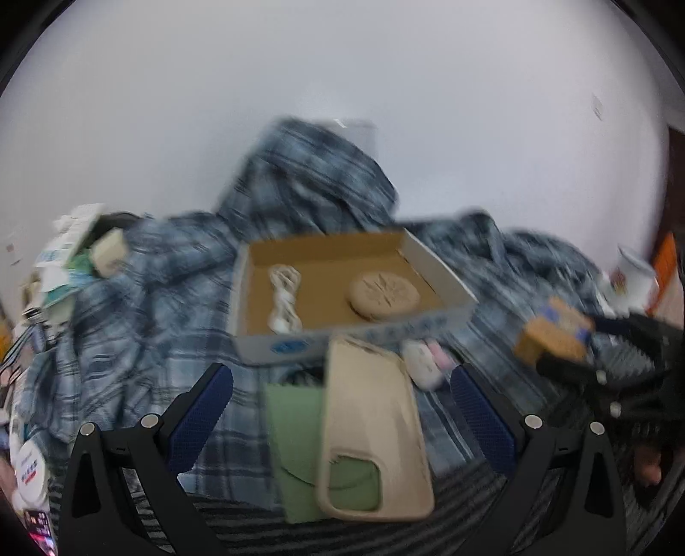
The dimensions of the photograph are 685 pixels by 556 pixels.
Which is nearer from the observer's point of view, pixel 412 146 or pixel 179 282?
pixel 179 282

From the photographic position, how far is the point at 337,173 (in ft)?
1.117

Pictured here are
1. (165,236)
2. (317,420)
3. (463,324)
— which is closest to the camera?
(317,420)

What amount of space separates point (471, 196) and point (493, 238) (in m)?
0.306

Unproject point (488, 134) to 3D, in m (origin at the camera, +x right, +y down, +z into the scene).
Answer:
(0.364, -0.384, 0.497)

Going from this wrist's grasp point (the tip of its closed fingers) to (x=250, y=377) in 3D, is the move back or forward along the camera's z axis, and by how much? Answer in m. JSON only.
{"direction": "forward", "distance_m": 0.088}

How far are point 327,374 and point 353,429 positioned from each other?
4.6 centimetres

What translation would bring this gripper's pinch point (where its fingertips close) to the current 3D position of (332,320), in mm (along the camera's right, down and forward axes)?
(-10, -1, 149)

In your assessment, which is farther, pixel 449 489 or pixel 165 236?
pixel 165 236

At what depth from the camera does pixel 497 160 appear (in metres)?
0.544

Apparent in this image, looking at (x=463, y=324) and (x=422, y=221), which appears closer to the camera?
(x=463, y=324)

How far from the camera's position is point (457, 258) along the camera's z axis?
1.183ft

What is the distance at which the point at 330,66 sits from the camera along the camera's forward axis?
0.361m

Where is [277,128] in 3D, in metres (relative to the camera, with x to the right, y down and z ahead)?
(-0.088, -0.216, 0.300)

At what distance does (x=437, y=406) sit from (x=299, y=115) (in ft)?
1.634

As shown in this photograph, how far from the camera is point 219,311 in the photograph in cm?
25.8

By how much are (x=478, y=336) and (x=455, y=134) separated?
18.88 inches

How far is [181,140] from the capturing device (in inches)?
14.55

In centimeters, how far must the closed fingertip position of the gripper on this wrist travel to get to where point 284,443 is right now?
6.3

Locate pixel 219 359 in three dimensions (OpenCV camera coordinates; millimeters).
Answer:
(-111, 65, 214)

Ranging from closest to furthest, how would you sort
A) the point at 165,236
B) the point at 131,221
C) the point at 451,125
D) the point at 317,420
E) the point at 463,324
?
the point at 317,420 → the point at 463,324 → the point at 165,236 → the point at 131,221 → the point at 451,125

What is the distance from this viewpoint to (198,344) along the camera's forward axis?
21.8 centimetres

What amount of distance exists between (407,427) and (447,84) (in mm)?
627

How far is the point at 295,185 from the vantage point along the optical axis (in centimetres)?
33.9

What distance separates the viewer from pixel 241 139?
40.7 cm

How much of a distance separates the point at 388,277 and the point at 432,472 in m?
0.227

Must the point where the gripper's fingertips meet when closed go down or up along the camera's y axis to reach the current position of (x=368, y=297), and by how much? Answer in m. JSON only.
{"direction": "up", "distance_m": 0.025}
